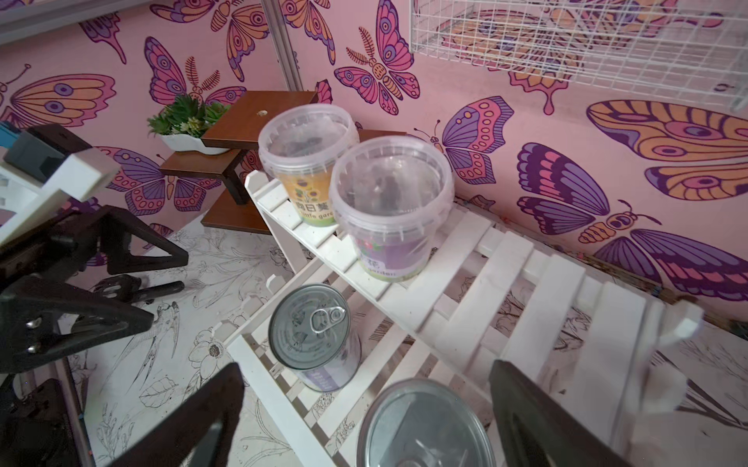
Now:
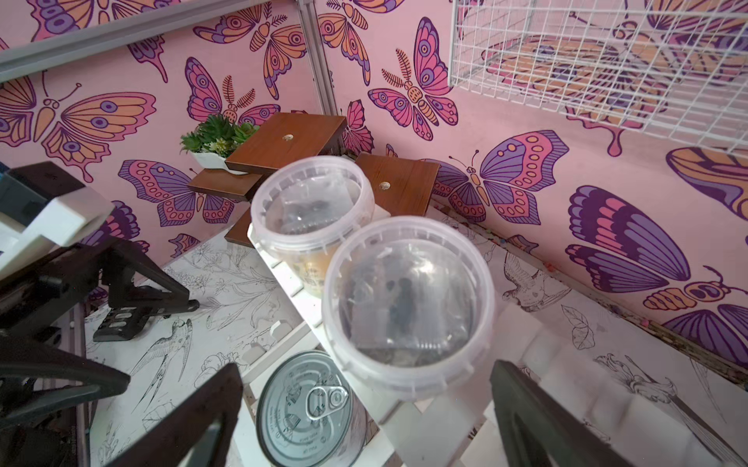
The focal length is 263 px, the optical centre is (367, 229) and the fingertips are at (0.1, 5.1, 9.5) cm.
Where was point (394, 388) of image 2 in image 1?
[389, 234]
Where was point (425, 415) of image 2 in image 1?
[409, 289]
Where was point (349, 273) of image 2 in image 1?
[346, 180]
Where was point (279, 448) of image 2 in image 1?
[291, 357]
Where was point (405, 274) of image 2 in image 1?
[389, 174]
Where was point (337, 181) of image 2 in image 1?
[326, 124]
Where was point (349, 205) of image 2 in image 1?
[339, 136]
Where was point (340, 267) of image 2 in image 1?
[339, 176]
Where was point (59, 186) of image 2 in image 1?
[72, 144]
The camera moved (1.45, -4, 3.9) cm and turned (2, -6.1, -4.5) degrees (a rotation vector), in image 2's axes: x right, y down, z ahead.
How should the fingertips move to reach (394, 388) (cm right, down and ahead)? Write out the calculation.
In image 1: (389, 234)
Lens distortion: small
Corrected for the turn = (389, 234) rotated by (-2, 6.1, 4.5) degrees = (417, 246)
Disparity in y = 246 - 388 = -142 px
Pixels from centre = 246 - 229 = 17 px
Depth = (focal length * move down - pixels from centre * move ahead) / disparity = (263 * (-4) - 17 * 3.9) / (-142) = (-1052 - 66.3) / (-142) = -1118.3 / (-142) = 7.9 cm
Right of the camera ≈ 0.8 cm
Down from the camera ≈ 4.5 cm
Offset = (right, down, depth) - fingertips = (0.8, 4.5, 7.9) - (0.1, 5.1, 9.5) = (0.7, -0.6, -1.6) cm
Would the fingertips close on that exact spot? maybe
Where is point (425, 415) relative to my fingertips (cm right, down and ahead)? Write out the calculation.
In image 1: (409, 289)
Lens distortion: small
Corrected for the turn = (409, 289) rotated by (-2, 6.1, 4.5) degrees = (433, 305)
Disparity in y = 305 - 415 = -110 px
Pixels from centre = 305 - 229 = 76 px
Depth = (focal length * move down - pixels from centre * move ahead) / disparity = (263 * (-4) - 76 * 3.9) / (-110) = (-1052 - 296.4) / (-110) = -1348.4 / (-110) = 12.3 cm
Right of the camera ≈ 2.7 cm
Down from the camera ≈ 8.2 cm
Offset = (right, down, depth) - fingertips = (2.7, 8.2, 12.3) - (0.1, 5.1, 9.5) = (2.6, 3.1, 2.8) cm
Would the fingertips close on that exact spot? no
